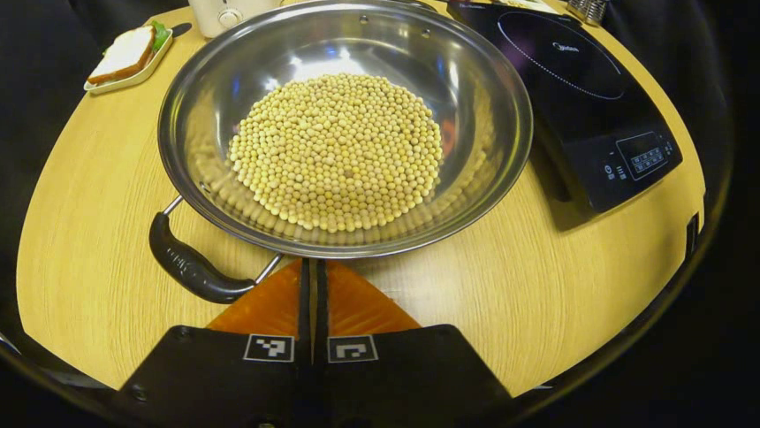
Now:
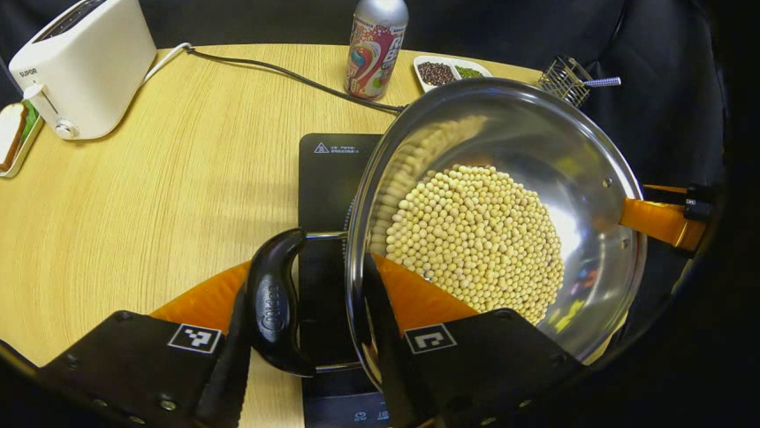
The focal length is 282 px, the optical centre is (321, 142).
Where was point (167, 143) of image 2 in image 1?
hidden
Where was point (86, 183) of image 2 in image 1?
hidden
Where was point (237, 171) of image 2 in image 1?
hidden
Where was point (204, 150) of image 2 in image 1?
hidden
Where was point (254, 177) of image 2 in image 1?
hidden
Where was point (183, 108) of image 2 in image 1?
hidden
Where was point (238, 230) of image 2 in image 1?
hidden
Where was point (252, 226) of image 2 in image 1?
hidden
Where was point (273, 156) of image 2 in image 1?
hidden
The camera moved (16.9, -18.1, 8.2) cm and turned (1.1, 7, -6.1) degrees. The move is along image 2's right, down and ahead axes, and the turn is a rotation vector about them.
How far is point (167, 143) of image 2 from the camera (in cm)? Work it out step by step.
Match in image 1: hidden, so can't triangulate
Depth ~ 29.1 cm
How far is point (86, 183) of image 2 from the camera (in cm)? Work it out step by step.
Match in image 1: hidden, so can't triangulate
Depth ~ 24.4 cm
